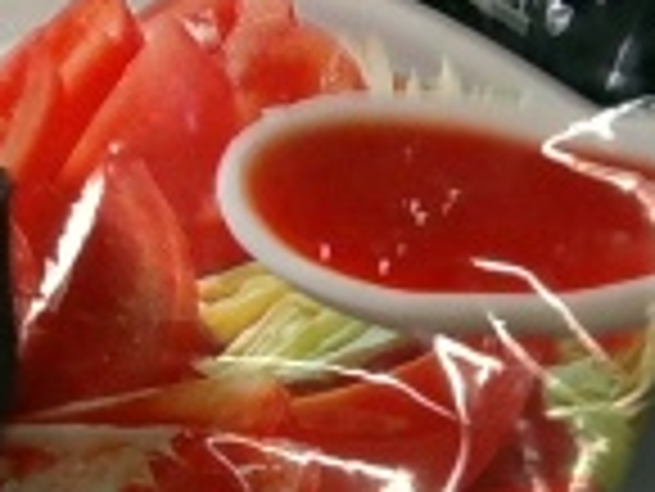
- What's the distance to point (395,458) from the camera position?
Options: 2 cm | 6 cm | 9 cm | 4 cm
- 9 cm
- Give the depth of the packet located at (282,69) relative to the camera.
Options: 11 cm | 22 cm
- 11 cm
- How far is point (33,277) from where the picture was taken?
Options: 5 cm | 18 cm | 9 cm | 2 cm
- 9 cm
- Can you estimate how far point (33,277) is from the packet located at (282,69)?
Options: 2 cm | 11 cm | 4 cm | 6 cm
- 4 cm
- Please report the distance between the lens and point (467,331).
Options: 10 cm | 18 cm
- 10 cm
- Point (444,146) — depth?
Options: 18 cm | 7 cm | 11 cm
- 11 cm
